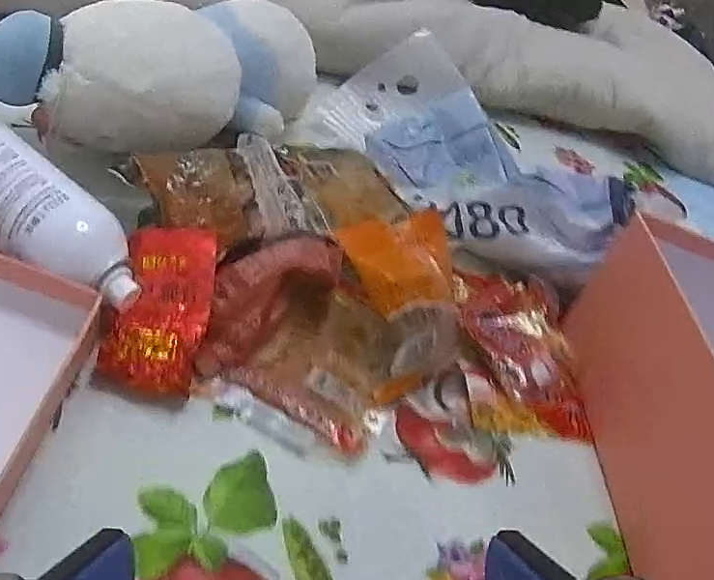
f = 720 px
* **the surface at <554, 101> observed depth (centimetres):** 80.4
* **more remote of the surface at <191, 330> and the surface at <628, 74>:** surface at <628, 74>
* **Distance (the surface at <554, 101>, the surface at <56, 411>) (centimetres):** 66.8
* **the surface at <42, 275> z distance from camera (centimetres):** 35.7
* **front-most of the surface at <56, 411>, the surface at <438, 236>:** surface at <56, 411>
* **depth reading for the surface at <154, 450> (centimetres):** 34.4
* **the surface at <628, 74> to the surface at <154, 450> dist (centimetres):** 76.5
